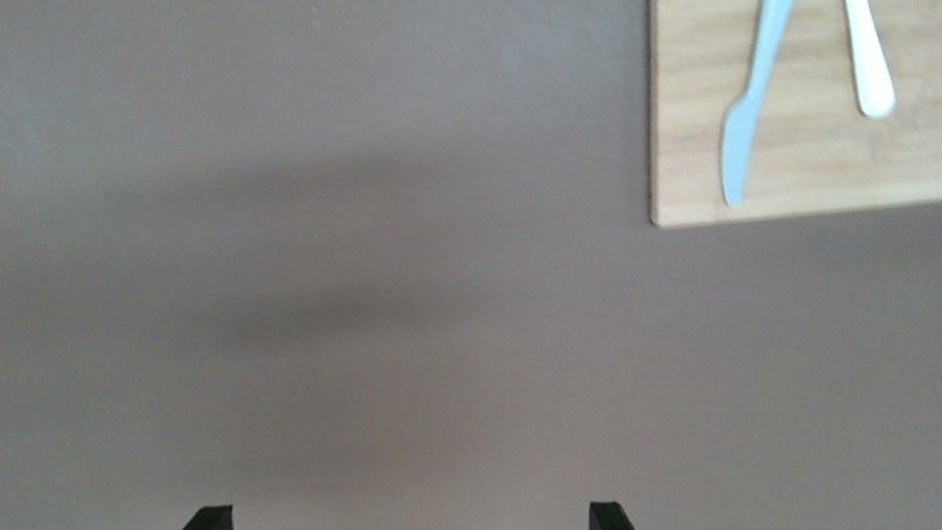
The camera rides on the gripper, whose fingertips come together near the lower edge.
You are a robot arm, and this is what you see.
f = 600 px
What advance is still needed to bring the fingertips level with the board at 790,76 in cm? 28.5 cm.
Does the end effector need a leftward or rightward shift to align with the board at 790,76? Right.
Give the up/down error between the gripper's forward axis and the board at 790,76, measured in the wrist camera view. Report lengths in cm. Up by 18.4 cm.
